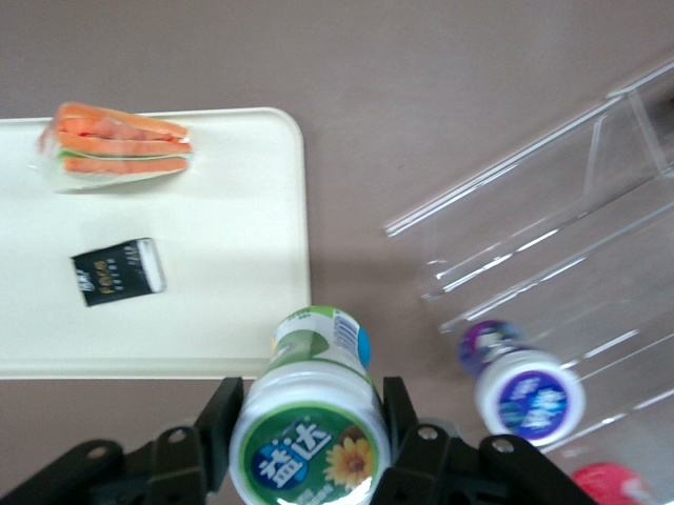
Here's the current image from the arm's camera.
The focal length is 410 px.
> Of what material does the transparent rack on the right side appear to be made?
Clear plastic or acrylic
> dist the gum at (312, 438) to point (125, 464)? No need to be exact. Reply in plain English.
Measured point to point, the gum at (312, 438) and point (125, 464) are 53 mm apart.
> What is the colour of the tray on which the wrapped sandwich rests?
The tray is white.
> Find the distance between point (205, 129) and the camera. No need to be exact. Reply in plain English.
Along the camera's viewing axis, point (205, 129) is 392 mm out.
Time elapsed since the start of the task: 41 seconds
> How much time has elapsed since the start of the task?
41 seconds
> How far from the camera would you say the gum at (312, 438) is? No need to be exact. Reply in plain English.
The image puts the gum at (312, 438) at a depth of 128 mm.
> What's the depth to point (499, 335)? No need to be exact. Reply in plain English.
Relative to the camera, point (499, 335) sits at a depth of 286 mm.
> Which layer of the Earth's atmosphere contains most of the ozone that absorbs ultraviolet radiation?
Most of the ozone is contained in the stratosphere.
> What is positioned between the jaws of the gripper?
A white bottle with a green label
